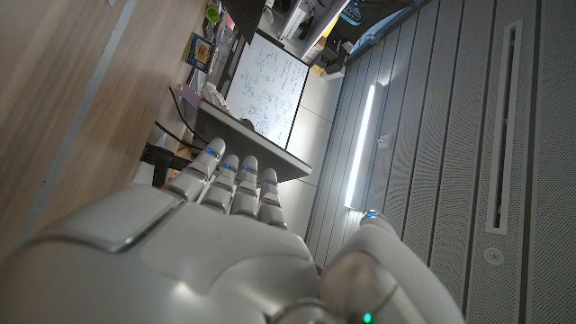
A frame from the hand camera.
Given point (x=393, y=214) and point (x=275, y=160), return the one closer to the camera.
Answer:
point (x=275, y=160)
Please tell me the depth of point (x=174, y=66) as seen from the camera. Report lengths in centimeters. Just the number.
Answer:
46.0
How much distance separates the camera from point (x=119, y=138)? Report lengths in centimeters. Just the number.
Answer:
32.0
